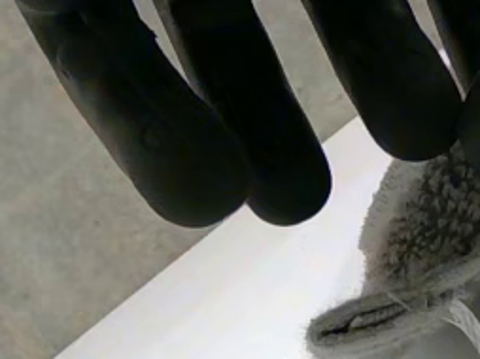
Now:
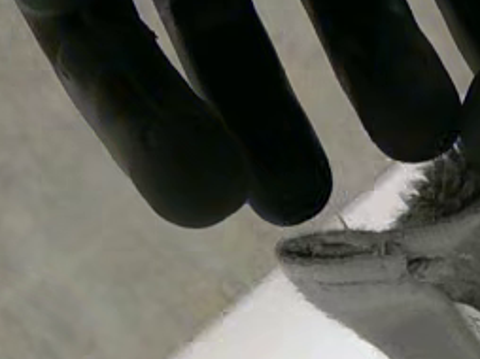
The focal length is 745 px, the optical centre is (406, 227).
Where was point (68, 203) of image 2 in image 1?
[2, 148]
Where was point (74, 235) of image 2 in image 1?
[8, 182]
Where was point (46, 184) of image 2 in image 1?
out of view
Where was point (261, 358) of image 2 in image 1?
[195, 308]
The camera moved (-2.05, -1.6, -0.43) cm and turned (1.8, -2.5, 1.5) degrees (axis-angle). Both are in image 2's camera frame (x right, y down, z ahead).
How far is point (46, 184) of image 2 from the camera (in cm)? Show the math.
Same point in image 1: out of view, so can't triangulate
Depth by eye ≈ 60.5 cm
